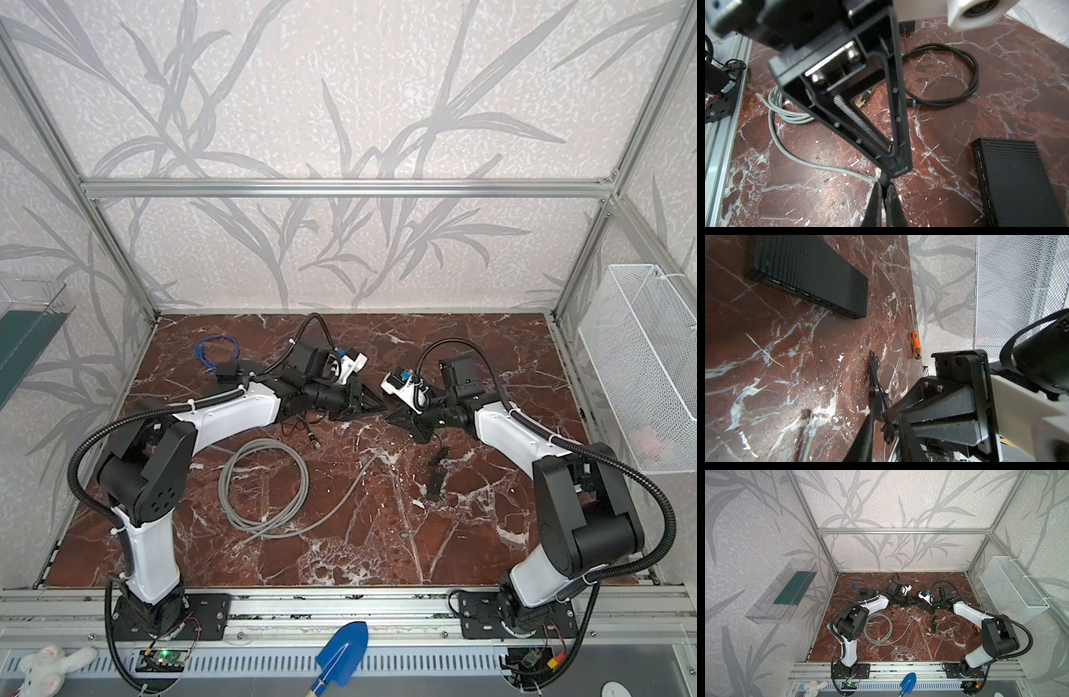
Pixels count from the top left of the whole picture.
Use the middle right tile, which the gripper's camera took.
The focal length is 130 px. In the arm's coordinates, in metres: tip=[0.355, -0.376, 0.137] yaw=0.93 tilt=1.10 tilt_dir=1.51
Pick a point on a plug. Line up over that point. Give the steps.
Plug: pixel (888, 431)
Where the gripper would land: (799, 395)
Gap right in the image ≈ 0.004 m
Gap up in the image ≈ -0.008 m
Image right, in the arm's axes = (cos(yaw), sin(yaw)) = (cos(0.93), sin(0.93)) = (0.598, 0.802)
Image up, in the arm's axes = (-sin(yaw), cos(yaw)) = (-0.802, 0.598)
Move = gap right × image right + gap up × image up = 0.004 × (0.598, 0.802) + (-0.008) × (-0.802, 0.598) = (0.009, -0.002) m
Goal = tip + move = (0.355, -0.376) + (0.009, -0.002) = (0.364, -0.378) m
Length of the move = √(0.009² + (-0.002)²) = 0.009 m
Lined up before the move (within 0.02 m)? 0.009 < 0.02, so yes
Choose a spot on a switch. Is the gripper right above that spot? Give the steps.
Switch: pixel (811, 274)
Where the gripper would land: (799, 395)
Gap right in the image ≈ -0.006 m, after correcting for the viewing angle (in raw pixels, the point is right of the landing spot)
Gap up in the image ≈ 0.130 m
Image right, in the arm's axes = (cos(yaw), sin(yaw)) = (cos(0.93), sin(0.93)) = (0.598, 0.802)
Image up, in the arm's axes = (-sin(yaw), cos(yaw)) = (-0.802, 0.598)
Move = gap right × image right + gap up × image up = -0.006 × (0.598, 0.802) + 0.130 × (-0.802, 0.598) = (-0.108, 0.073) m
Goal = tip + move = (0.355, -0.376) + (-0.108, 0.073) = (0.247, -0.303) m
Length of the move = √((-0.108)² + 0.073²) = 0.130 m
Lined up (within 0.02 m)? 0.130 ≥ 0.02, so no
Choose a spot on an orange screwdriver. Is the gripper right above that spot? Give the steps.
Orange screwdriver: pixel (916, 347)
Where the gripper would land: (799, 395)
Gap right in the image ≈ 0.386 m
Gap up in the image ≈ 0.072 m
Image right, in the arm's axes = (cos(yaw), sin(yaw)) = (cos(0.93), sin(0.93)) = (0.598, 0.802)
Image up, in the arm's axes = (-sin(yaw), cos(yaw)) = (-0.802, 0.598)
Move = gap right × image right + gap up × image up = 0.386 × (0.598, 0.802) + 0.072 × (-0.802, 0.598) = (0.173, 0.353) m
Goal = tip + move = (0.355, -0.376) + (0.173, 0.353) = (0.528, -0.023) m
Length of the move = √(0.173² + 0.353²) = 0.393 m
Lined up (within 0.02 m)? 0.393 ≥ 0.02, so no
